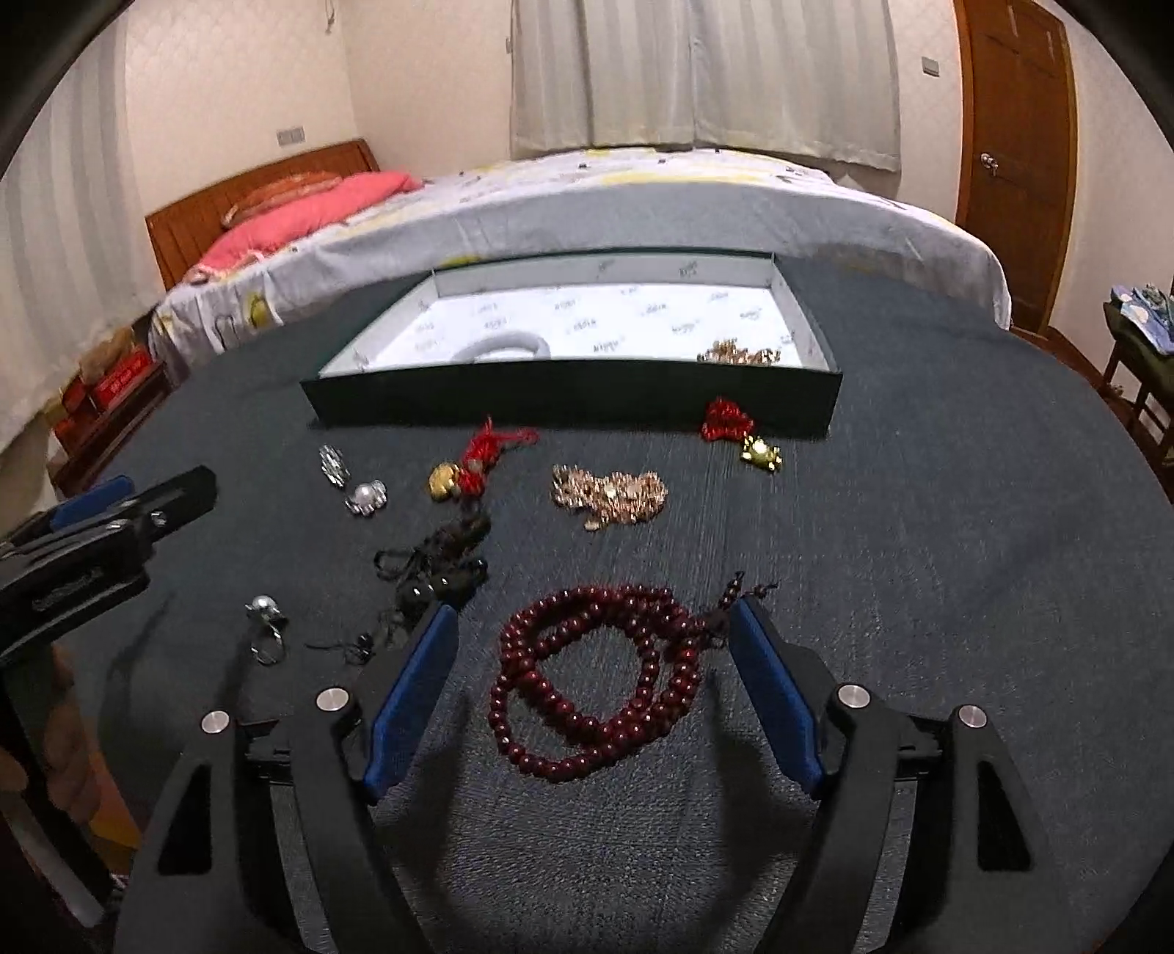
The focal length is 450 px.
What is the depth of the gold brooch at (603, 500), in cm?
19.1
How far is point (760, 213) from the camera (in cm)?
47.2
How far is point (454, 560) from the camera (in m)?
0.17
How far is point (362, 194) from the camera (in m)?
1.16
